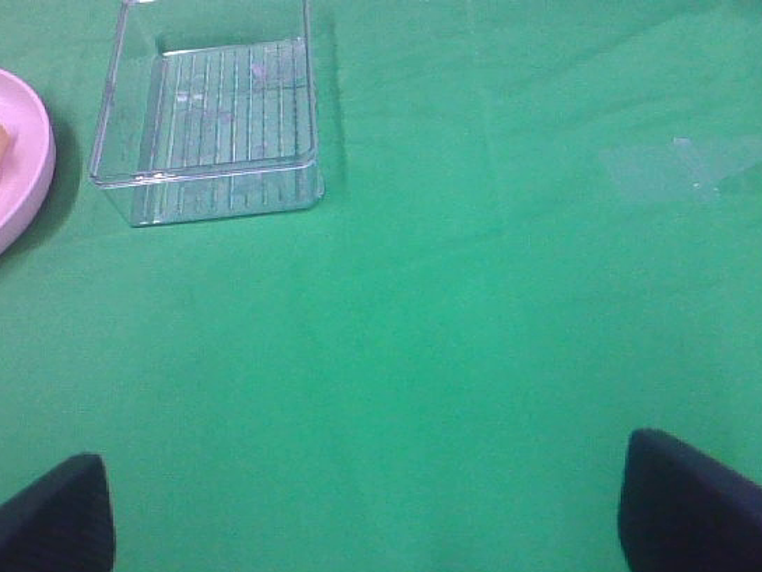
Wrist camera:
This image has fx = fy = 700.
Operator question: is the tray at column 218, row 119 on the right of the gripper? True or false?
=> false
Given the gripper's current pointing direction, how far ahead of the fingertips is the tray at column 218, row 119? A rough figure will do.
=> 0.40m
